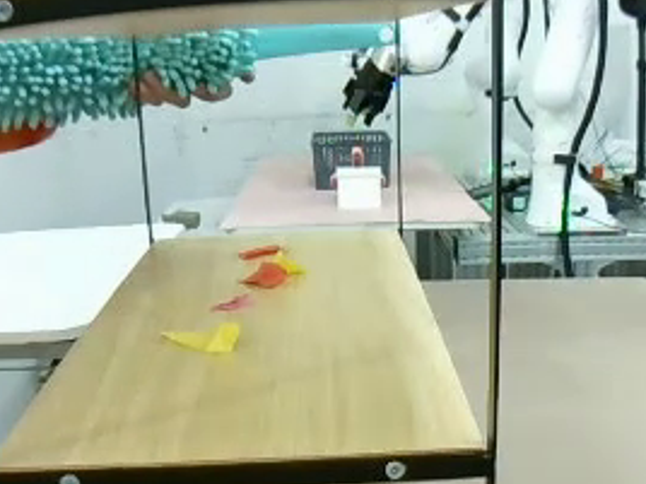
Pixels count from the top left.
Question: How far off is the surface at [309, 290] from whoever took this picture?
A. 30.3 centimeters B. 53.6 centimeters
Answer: B

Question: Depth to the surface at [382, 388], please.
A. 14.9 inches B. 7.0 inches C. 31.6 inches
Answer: A

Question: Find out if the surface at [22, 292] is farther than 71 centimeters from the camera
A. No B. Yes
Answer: B

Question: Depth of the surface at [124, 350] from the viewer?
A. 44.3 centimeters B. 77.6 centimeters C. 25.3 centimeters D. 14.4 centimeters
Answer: A

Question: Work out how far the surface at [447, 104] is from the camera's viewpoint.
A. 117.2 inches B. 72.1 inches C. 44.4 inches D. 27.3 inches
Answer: A

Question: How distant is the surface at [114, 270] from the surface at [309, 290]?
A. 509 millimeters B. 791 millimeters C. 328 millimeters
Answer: B

